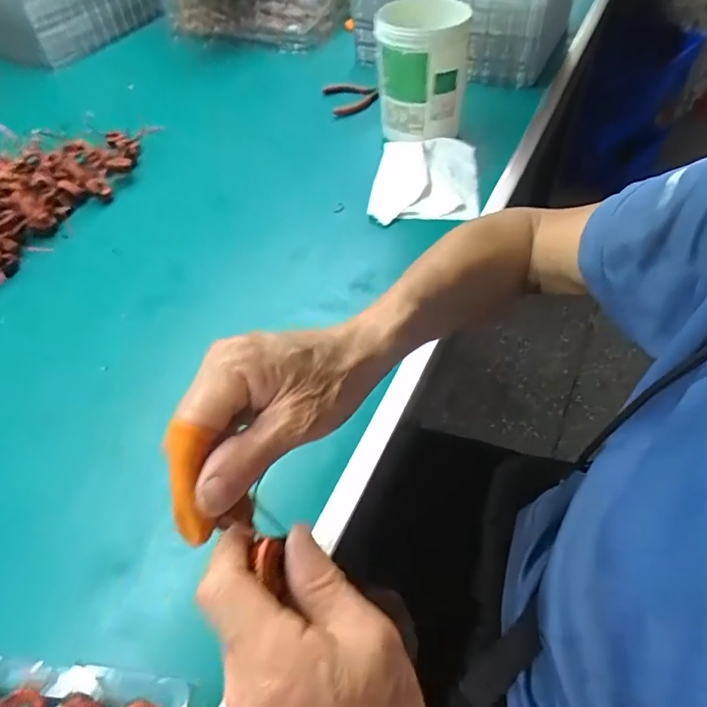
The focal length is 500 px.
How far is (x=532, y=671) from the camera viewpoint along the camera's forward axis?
362mm

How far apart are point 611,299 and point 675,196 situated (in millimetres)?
76

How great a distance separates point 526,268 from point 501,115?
0.521m

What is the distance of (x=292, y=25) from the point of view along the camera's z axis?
0.821 metres

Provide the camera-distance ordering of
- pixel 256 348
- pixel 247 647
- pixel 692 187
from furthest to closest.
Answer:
pixel 692 187 → pixel 256 348 → pixel 247 647

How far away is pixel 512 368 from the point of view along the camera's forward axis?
1.265 metres

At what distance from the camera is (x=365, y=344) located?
26.7 centimetres

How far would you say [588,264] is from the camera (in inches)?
13.14

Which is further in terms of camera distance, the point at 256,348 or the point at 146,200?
the point at 146,200

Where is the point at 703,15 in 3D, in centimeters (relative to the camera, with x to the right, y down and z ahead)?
(106.3, -102.5, 144.5)

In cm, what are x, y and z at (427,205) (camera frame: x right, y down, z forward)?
(8.2, -16.3, 54.2)

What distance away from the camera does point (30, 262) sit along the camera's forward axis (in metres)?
0.524

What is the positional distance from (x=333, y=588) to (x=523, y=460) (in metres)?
0.363

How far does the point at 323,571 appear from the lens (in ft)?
0.725

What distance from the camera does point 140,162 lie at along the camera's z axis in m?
0.640

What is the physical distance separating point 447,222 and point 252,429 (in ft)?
1.249

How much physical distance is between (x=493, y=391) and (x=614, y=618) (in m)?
0.918

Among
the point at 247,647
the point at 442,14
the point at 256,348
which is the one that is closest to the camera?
the point at 247,647

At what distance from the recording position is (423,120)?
1.928 feet

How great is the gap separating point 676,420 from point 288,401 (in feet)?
0.693

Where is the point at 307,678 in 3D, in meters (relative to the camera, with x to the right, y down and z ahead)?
(-0.016, 0.118, 0.182)

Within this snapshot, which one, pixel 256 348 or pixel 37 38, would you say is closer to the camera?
pixel 256 348

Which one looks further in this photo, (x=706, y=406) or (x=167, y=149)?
(x=167, y=149)
